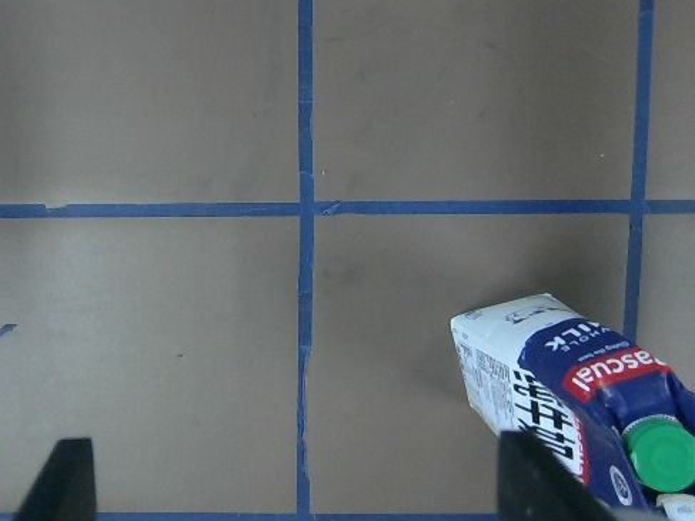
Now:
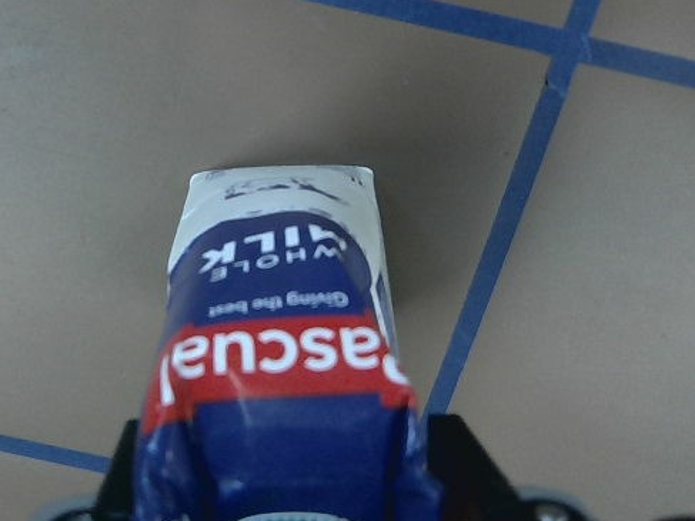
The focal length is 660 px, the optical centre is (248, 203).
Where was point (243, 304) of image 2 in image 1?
[590, 354]
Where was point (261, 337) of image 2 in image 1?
[607, 362]
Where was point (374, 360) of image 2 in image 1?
[651, 360]
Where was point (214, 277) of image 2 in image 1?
[565, 350]
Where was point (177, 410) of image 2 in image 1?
[591, 394]
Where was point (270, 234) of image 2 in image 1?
[572, 329]
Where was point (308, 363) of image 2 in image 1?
[629, 366]
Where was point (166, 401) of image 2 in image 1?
[587, 390]
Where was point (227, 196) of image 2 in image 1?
[513, 322]
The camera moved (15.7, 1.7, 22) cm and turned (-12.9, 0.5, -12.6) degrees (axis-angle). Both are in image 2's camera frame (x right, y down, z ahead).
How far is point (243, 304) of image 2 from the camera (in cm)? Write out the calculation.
In image 1: (590, 354)
Lens distortion: small
Without the rotation = (590, 354) rotated by (12.9, -0.5, 12.6) degrees = (547, 271)
Parallax in x = 547 - 243 = 304 px
Pixels from centre = 547 - 248 = 299 px
Depth = (focal length * move right - pixels from centre * move ahead) / parallax = (660 * 15.7 - 299 * 22) / 304 = (10362 - 6578) / 304 = 3784 / 304 = 12.4 cm
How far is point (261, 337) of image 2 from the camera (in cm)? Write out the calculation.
In image 1: (607, 362)
Lens distortion: small
Without the rotation = (607, 362) rotated by (12.9, -0.5, 12.6) degrees = (560, 281)
Parallax in x = 560 - 261 = 299 px
Pixels from centre = 560 - 248 = 312 px
Depth = (focal length * move right - pixels from centre * move ahead) / parallax = (660 * 15.7 - 312 * 22) / 299 = (10362 - 6864) / 299 = 3498 / 299 = 11.7 cm
